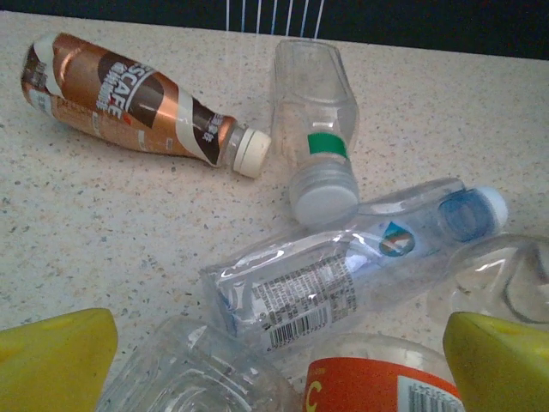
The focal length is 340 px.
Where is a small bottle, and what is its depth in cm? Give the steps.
Location: (94, 89)
Edges: (25, 62), (264, 158)
Size in pixels = √((264 - 25)² + (158 - 62)²) = 258 px
Physical size ≈ 16.3 cm
Depth = focal length × physical size / size in pixels = 340 × 16.3 / 258 = 21.5 cm
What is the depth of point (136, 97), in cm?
20.8
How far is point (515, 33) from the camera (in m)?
0.437
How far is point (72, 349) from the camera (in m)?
0.076
